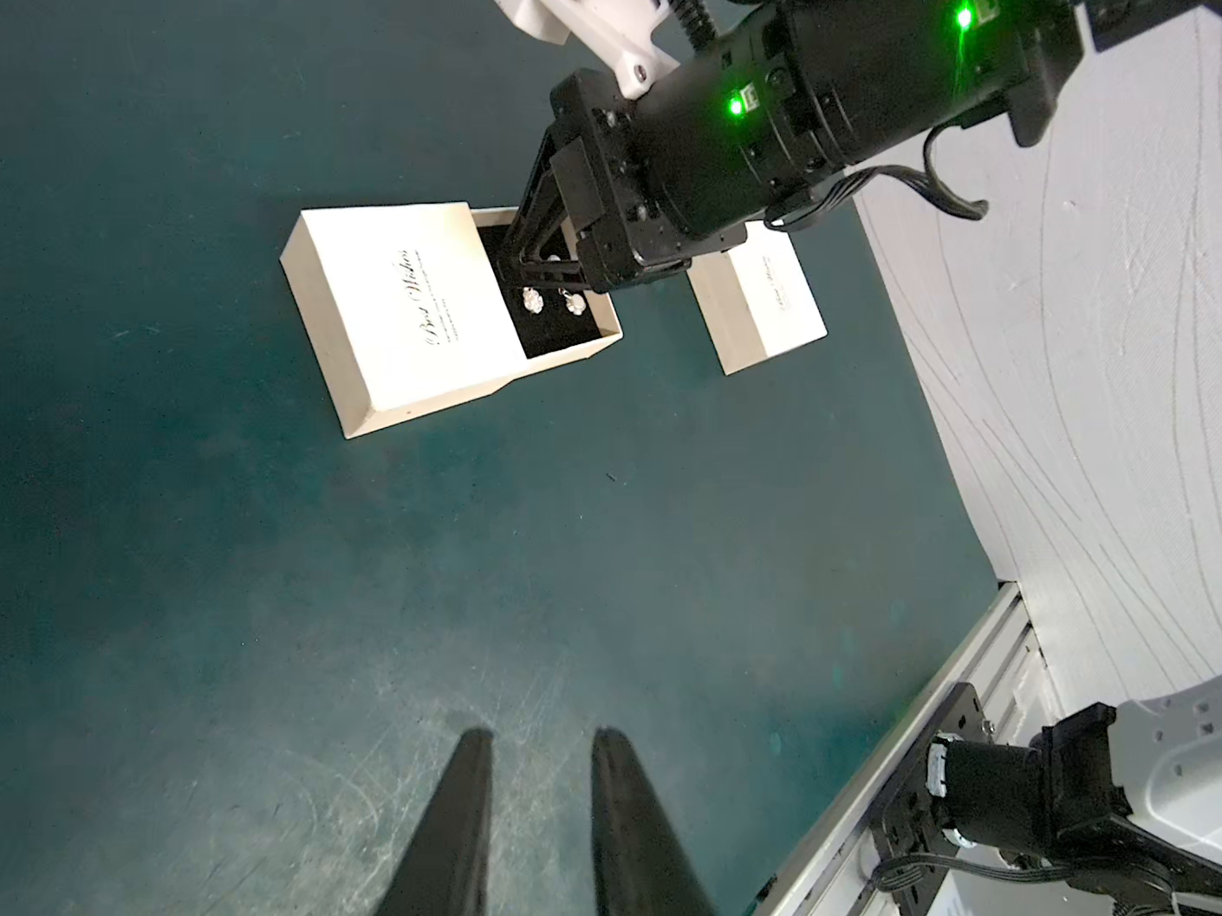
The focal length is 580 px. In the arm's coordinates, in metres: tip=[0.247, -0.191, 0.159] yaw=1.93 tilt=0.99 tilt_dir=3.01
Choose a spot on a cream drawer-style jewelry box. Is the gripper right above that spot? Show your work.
Cream drawer-style jewelry box: pixel (396, 321)
Going straight down, the gripper lands at: (305, 716)
Error right in the image ≈ 0.006 m
Error up in the image ≈ 0.133 m
Image right, in the arm's axes = (cos(yaw), sin(yaw)) = (cos(1.93), sin(1.93)) = (-0.352, 0.936)
Image up, in the arm's axes = (-sin(yaw), cos(yaw)) = (-0.936, -0.352)
Move = error right × image right + error up × image up = 0.006 × (-0.352, 0.936) + 0.133 × (-0.936, -0.352) = (-0.127, -0.041) m
Target = tip + move = (0.247, -0.191) + (-0.127, -0.041) = (0.120, -0.232) m
Length of the move = √((-0.127)² + (-0.041)²) = 0.133 m
Lined up (within 0.02 m)? 0.133 ≥ 0.02, so no
